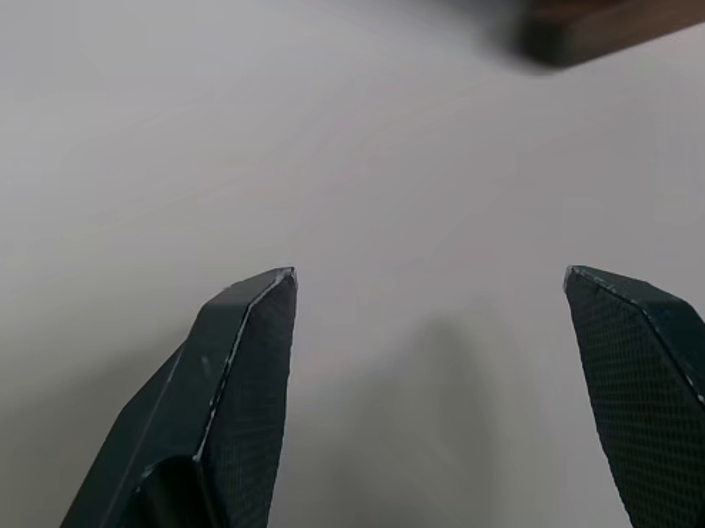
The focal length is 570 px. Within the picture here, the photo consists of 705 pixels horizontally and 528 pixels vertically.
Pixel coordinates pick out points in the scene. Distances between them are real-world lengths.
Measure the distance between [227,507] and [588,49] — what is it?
195 mm

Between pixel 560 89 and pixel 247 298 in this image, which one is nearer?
pixel 247 298

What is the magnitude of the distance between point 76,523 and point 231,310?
0.030 m

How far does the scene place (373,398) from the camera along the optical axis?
0.382 feet

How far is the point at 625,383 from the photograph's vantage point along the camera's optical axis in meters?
0.079

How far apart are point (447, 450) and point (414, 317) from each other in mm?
31

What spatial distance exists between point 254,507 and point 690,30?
0.252 meters

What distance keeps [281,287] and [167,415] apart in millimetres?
35

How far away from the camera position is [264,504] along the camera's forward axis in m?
0.077

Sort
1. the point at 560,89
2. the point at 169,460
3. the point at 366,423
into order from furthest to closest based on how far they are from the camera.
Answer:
1. the point at 560,89
2. the point at 366,423
3. the point at 169,460

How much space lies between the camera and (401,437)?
112 mm

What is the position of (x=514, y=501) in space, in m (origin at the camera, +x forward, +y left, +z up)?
(0.103, -0.029, -0.043)

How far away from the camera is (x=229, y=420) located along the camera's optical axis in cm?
6.8

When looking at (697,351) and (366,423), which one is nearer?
(697,351)

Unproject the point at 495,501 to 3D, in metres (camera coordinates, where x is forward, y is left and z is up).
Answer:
(0.103, -0.026, -0.043)

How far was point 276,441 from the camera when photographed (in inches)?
3.42

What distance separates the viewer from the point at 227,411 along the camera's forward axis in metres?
0.067

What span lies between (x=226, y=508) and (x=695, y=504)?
0.174 feet

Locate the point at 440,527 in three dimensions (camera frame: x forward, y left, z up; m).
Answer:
(0.101, -0.016, -0.047)

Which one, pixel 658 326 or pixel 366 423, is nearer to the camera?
pixel 658 326

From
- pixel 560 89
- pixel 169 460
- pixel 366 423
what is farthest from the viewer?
pixel 560 89

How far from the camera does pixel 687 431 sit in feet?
0.209

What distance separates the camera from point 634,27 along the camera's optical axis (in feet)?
0.665
